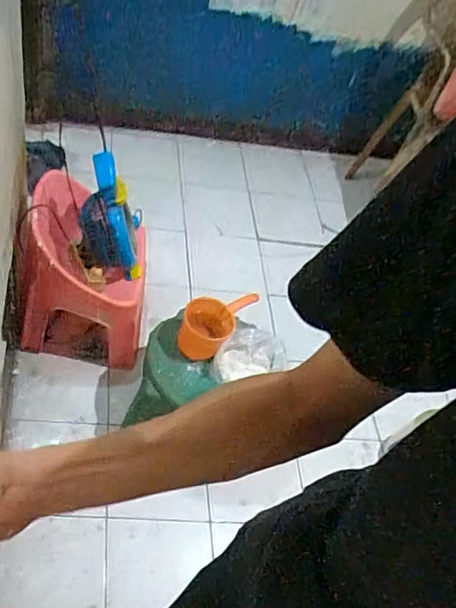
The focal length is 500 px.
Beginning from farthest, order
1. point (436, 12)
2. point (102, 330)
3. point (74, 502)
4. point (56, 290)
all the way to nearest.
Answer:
point (436, 12) > point (102, 330) > point (56, 290) > point (74, 502)

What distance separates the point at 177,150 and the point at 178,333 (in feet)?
4.232

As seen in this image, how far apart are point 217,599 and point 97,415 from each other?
100.3 centimetres

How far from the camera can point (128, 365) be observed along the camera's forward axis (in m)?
1.598

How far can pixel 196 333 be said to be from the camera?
1.371 meters

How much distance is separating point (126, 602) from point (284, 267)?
4.510 ft

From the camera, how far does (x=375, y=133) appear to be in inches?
97.98

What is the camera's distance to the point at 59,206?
1.463 m

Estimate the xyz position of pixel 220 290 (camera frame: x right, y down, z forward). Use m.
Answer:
(-0.043, -0.030, 1.983)

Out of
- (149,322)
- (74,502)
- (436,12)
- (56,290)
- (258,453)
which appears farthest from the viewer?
(436,12)

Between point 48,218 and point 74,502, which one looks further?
point 48,218

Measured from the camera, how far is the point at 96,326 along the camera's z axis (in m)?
1.459

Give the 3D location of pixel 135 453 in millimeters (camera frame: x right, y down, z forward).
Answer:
(-75, 122, 392)

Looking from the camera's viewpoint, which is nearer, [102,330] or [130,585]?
[130,585]

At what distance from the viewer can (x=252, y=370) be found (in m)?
1.423

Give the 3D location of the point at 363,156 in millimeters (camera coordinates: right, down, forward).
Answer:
(518, -559, 2497)

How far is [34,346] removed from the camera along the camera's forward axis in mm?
1467

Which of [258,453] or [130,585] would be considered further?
[130,585]

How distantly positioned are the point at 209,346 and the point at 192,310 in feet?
0.351

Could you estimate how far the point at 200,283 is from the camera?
196.6 centimetres

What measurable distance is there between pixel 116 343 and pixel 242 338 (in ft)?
1.261

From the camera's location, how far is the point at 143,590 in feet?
3.659

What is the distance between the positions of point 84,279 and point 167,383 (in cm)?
36.4
